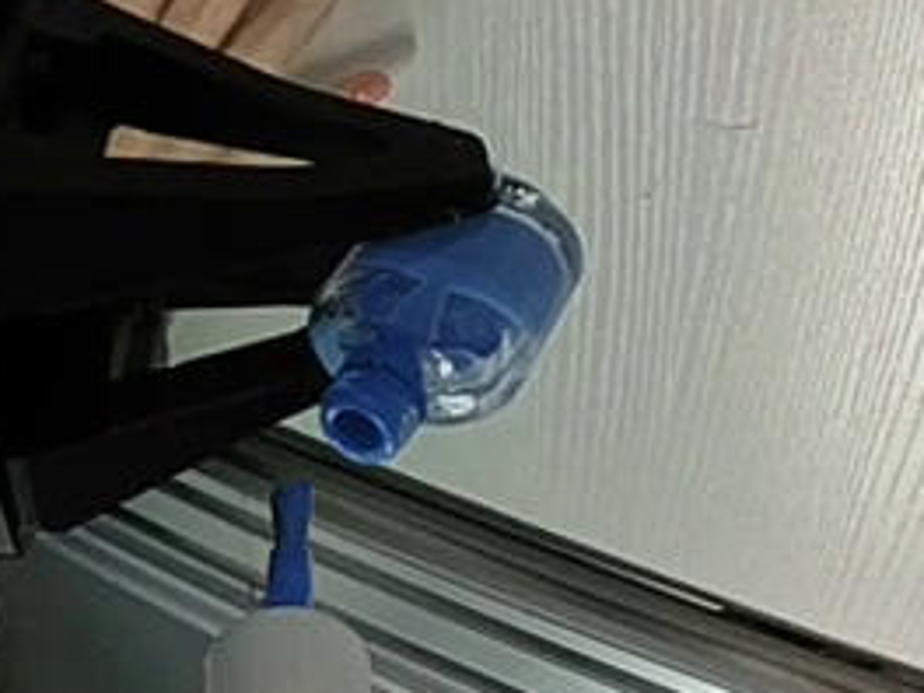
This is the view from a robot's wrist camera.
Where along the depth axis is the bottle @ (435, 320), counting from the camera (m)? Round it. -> 0.16
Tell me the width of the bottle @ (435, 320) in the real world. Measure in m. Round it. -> 0.03
